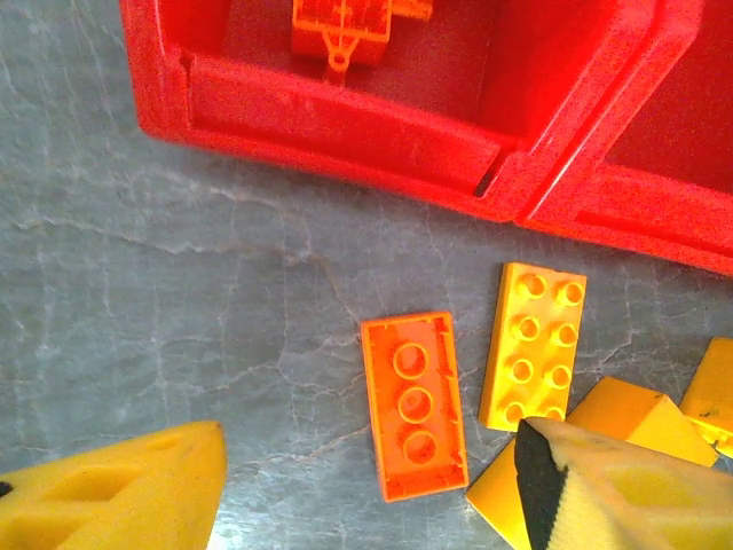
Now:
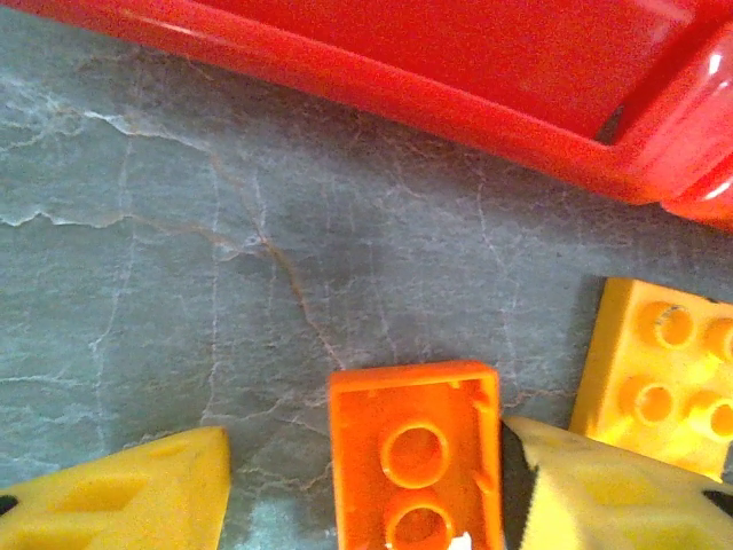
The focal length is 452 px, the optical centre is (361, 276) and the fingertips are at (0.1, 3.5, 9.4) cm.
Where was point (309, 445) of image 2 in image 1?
[342, 368]
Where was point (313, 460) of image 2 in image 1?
[344, 377]
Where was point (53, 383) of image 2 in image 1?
[198, 340]
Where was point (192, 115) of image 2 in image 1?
[268, 187]
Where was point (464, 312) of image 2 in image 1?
[424, 287]
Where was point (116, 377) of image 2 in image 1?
[232, 334]
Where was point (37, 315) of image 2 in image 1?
[188, 302]
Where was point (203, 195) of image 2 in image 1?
[276, 230]
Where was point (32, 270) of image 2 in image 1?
[184, 277]
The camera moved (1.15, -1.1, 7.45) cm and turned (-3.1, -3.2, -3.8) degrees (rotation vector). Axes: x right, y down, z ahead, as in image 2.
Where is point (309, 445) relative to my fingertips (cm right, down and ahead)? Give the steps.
Same point in image 1: (342, 368)
Lens distortion: small
Without the rotation = (342, 368) rotated by (3.1, 3.2, 3.8) degrees = (362, 342)
Disparity in y = 342 − 445 = -103 px
Pixels from centre = 342 − 276 = 66 px
Depth = (focal length × move down − pixels from centre × move ahead) ÷ disparity = (452 × (-1.1) − 66 × 7.45) ÷ (-103) = (-497.2 − 491.7) ÷ (-103) = -988.9 ÷ (-103) = 9.6 cm
Right of the camera = (x − centre x) × depth ÷ focal length = (309 − 361) × 9.6 ÷ 452 = -1.1 cm
Down from the camera = (y − centre y) × depth ÷ focal length = (445 − 276) × 9.6 ÷ 452 = 3.6 cm
Offset = (right, down, depth) − fingertips = (-1.1, 3.6, 9.6) − (0.1, 3.5, 9.4) = (-1.2, 0.1, 0.2) cm
Between the fingers? yes
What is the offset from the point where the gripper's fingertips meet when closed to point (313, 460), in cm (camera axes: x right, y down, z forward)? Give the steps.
Same point in image 1: (344, 377)
Lens distortion: small
Without the rotation = (344, 377) rotated by (3.1, 3.2, 3.8) degrees = (364, 351)
Disparity in y = 351 − 460 = -109 px
Pixels from centre = 351 − 276 = 75 px
Depth = (focal length × move down − pixels from centre × move ahead) ÷ disparity = (452 × (-1.1) − 75 × 7.45) ÷ (-109) = (-497.2 − 558.75) ÷ (-109) = -1055.95 ÷ (-109) = 9.7 cm
Right of the camera = (x − centre x) × depth ÷ focal length = (313 − 361) × 9.7 ÷ 452 = -1.0 cm
Down from the camera = (y − centre y) × depth ÷ focal length = (460 − 276) × 9.7 ÷ 452 = 3.9 cm
Offset = (right, down, depth) − fingertips = (-1.0, 3.9, 9.7) − (0.1, 3.5, 9.4) = (-1.1, 0.4, 0.3) cm
Between the fingers? yes
